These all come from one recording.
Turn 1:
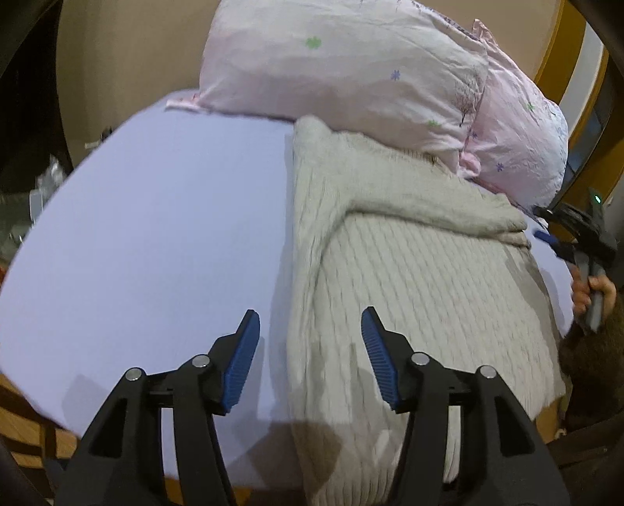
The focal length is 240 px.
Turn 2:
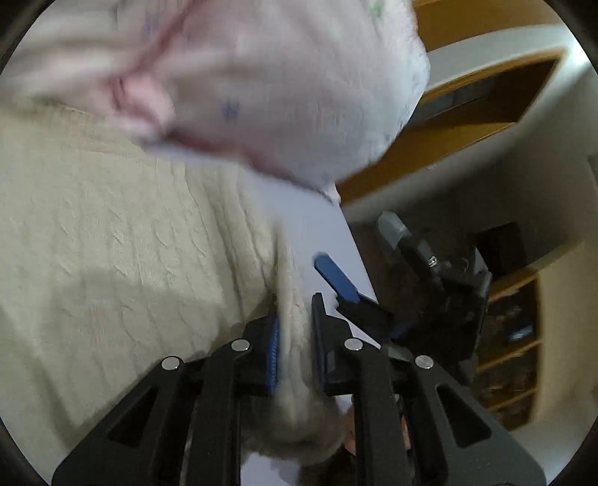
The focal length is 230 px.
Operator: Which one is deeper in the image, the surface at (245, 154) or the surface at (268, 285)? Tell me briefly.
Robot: I think the surface at (245, 154).
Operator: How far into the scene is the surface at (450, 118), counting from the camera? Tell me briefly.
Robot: It's about 1.300 m away.
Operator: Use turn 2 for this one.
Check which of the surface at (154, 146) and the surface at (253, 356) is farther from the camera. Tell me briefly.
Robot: That's the surface at (154, 146).
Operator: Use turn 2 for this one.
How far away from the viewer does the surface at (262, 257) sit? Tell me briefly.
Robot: Close to 0.133 m.
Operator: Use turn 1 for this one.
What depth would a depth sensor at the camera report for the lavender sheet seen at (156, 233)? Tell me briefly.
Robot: Close to 0.171 m.
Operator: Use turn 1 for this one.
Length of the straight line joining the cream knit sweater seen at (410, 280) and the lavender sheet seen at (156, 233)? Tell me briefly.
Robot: I'd say 0.229 m.
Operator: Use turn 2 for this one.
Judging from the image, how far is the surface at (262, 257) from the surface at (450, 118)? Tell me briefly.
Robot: Around 1.976 m.
